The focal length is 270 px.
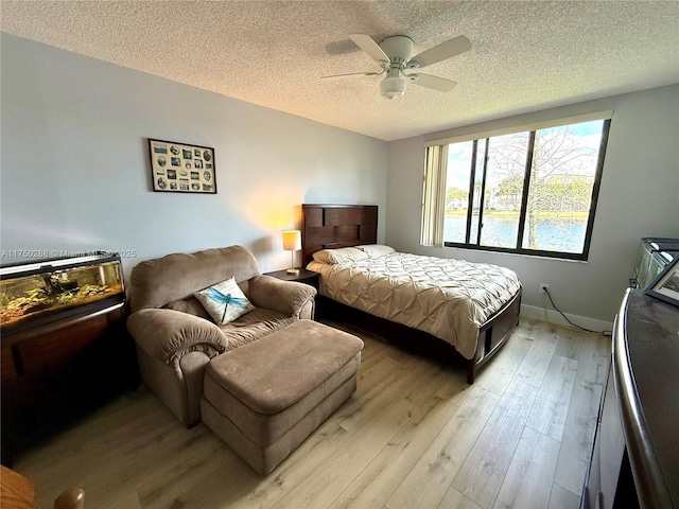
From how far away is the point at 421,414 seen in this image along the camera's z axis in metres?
1.83

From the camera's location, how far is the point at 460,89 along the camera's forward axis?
8.17 ft

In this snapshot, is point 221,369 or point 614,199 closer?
point 221,369

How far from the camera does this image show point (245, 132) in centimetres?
280

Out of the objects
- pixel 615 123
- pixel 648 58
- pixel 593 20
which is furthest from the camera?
pixel 615 123

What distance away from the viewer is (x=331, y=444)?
1599 mm

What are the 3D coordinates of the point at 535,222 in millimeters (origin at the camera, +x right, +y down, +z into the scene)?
(2364, -391, 3291)

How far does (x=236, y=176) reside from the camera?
2787 mm

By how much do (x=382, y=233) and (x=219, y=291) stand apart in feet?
10.1

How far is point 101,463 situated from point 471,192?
4.30 meters

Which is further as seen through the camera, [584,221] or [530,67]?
[584,221]

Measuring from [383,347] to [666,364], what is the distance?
2.20m

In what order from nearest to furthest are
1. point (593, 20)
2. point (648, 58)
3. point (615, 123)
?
point (593, 20) < point (648, 58) < point (615, 123)

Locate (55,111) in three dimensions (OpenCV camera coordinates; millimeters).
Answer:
(-1899, -955, 1823)

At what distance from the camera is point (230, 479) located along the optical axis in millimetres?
1395

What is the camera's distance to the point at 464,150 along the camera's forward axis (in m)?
3.76

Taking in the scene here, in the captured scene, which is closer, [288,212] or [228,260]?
[228,260]

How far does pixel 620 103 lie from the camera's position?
2641 millimetres

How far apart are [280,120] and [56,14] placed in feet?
5.96

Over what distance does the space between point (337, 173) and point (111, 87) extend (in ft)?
8.03

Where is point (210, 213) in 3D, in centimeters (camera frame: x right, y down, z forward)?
(-126, -40, 266)

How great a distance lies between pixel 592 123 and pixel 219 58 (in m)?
3.61

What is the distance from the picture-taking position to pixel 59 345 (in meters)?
1.56
